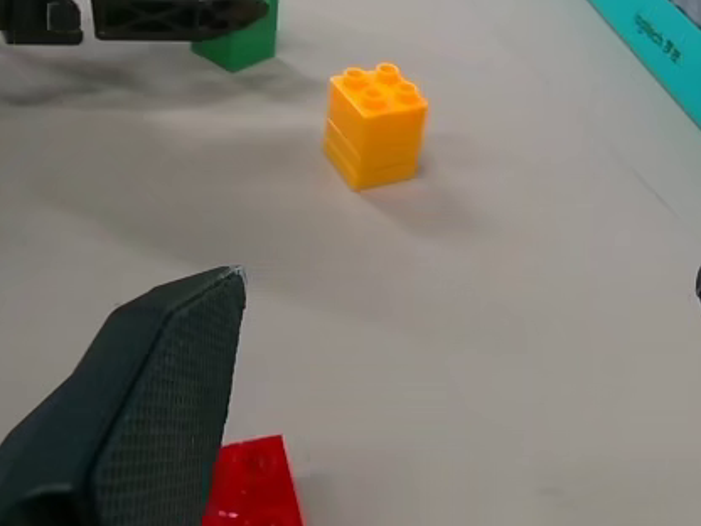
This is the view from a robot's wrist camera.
If the small studded yellow-orange plastic cube at (378,108) is going to bump into the green cube at (236,51) by moving sideways, it has to move which way in the picture, right or left?
=> left
If the small studded yellow-orange plastic cube at (378,108) is going to bump into the green cube at (236,51) by moving sideways, it has to move which way in the picture, right or left?
=> left
